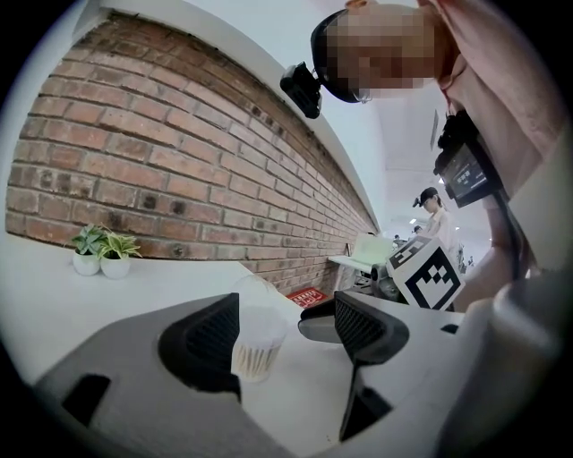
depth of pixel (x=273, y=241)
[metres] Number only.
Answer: 0.595
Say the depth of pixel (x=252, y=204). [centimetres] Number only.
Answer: 48.5
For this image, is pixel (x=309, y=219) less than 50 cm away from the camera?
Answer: no
